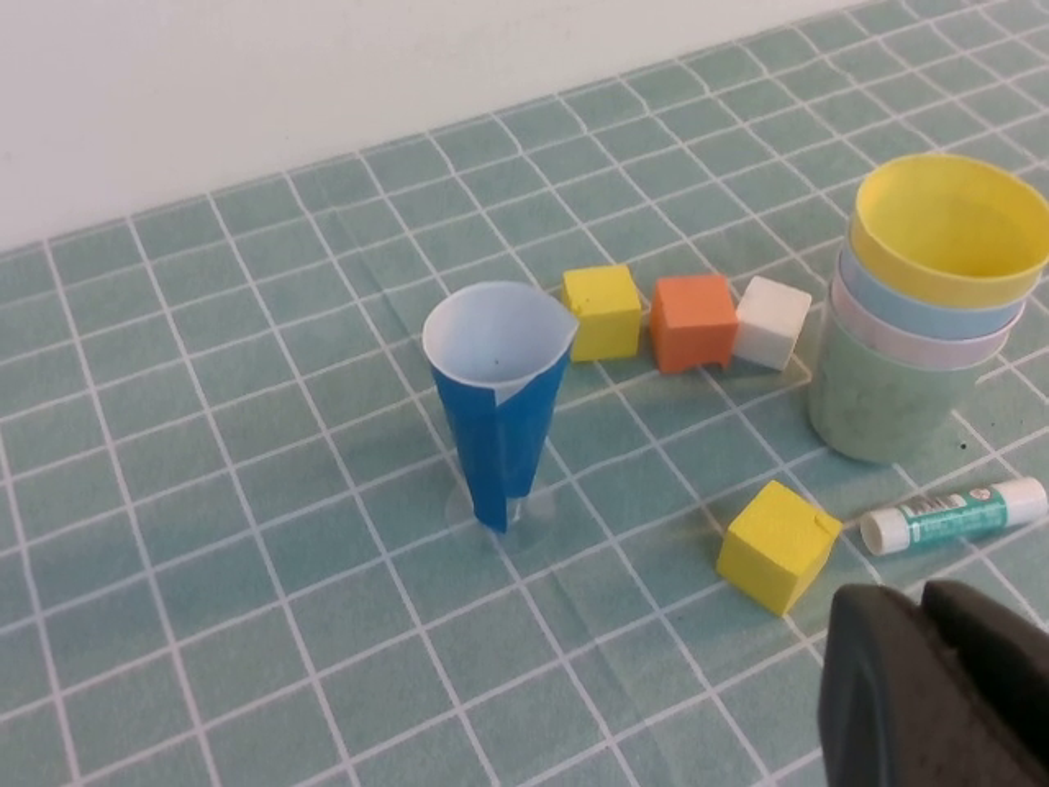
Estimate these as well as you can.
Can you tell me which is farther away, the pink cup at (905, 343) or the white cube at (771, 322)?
the white cube
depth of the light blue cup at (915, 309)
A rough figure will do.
approximately 39 cm
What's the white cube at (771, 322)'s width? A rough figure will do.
approximately 3 cm
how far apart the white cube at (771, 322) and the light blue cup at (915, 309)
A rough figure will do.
approximately 12 cm
